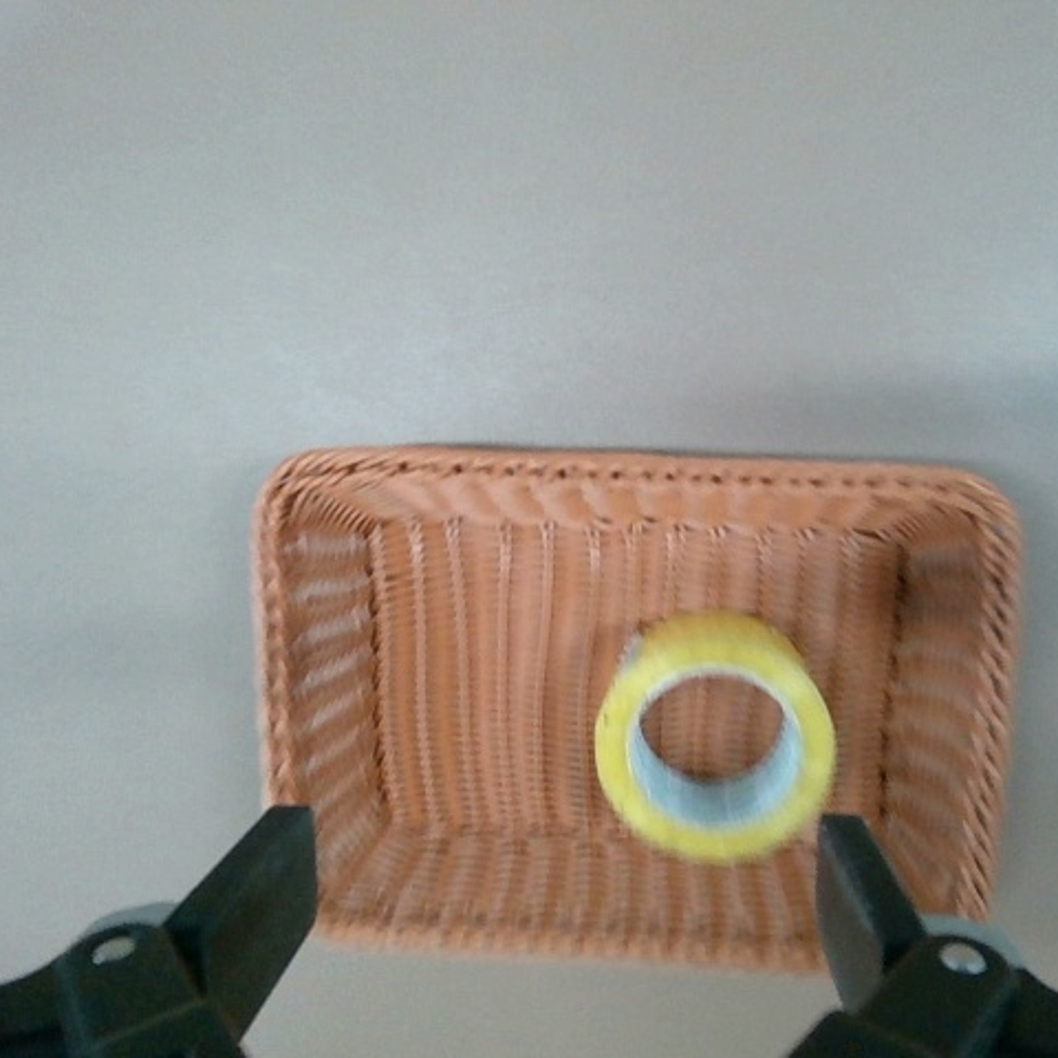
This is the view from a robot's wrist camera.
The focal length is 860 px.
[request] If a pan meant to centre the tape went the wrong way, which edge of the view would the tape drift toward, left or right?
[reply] right
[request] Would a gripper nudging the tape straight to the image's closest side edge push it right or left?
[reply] right
